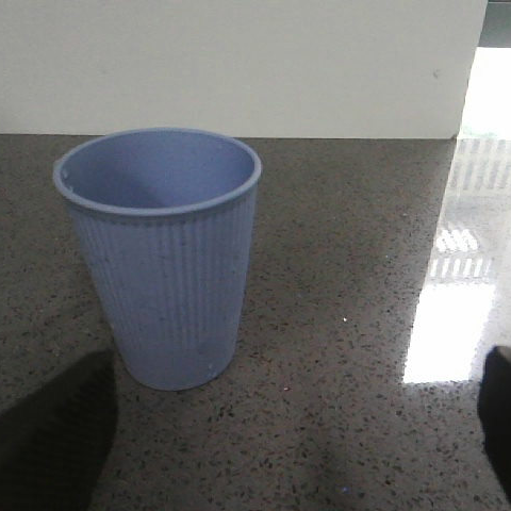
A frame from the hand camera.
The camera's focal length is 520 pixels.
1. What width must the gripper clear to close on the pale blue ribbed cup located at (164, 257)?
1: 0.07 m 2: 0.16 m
1
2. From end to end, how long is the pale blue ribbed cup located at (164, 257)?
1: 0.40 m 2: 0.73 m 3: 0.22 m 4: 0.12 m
4
